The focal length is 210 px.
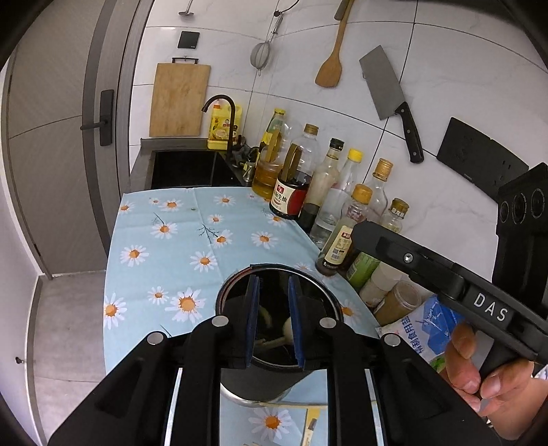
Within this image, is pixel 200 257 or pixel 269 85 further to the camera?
pixel 269 85

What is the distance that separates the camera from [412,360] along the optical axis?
51mm

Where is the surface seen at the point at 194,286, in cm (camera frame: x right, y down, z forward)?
(-13.8, 9.8, 33.6)

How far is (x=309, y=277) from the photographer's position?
0.20 m

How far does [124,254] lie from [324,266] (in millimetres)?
410

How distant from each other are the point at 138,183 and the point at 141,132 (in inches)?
17.40

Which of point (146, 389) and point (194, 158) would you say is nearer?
point (146, 389)

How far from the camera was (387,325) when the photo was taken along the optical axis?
1.047ft

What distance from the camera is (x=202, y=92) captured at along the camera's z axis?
790 millimetres

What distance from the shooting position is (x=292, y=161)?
1.665 ft

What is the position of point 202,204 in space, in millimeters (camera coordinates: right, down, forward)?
(-194, -66, 543)

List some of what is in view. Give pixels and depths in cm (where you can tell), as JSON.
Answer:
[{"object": "cutting board", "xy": [180, 100], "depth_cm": 76.5}, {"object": "chopstick", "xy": [272, 342]}, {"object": "sink", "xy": [185, 168], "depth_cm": 92.1}, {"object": "cleaver", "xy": [390, 100], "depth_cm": 32.9}, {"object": "light blue daisy-print cloth", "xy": [178, 240], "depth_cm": 41.4}, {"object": "black utensil holder", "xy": [274, 377], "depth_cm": 12.5}]

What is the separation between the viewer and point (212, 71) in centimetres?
75.4

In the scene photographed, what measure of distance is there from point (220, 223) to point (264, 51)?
76.8cm

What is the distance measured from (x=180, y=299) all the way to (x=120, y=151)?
92.2 cm

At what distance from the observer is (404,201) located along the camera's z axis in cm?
36.1

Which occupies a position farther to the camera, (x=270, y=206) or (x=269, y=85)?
(x=269, y=85)

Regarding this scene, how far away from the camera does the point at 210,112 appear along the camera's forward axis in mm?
876
